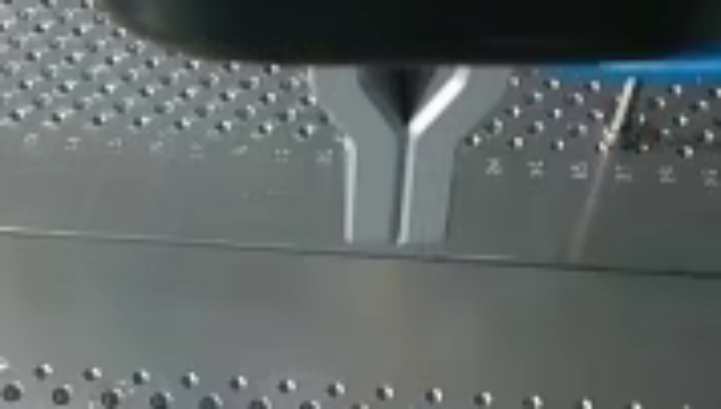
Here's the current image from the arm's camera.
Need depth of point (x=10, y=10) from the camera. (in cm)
Roughly 63.0 centimeters
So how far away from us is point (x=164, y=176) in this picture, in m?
Roughly 0.566 meters
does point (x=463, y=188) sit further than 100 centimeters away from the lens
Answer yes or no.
No
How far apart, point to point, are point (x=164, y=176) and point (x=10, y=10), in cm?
Roughly 14.2 centimeters
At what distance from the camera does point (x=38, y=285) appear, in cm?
Roughly 52.5 centimeters
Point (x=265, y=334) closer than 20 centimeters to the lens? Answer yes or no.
No
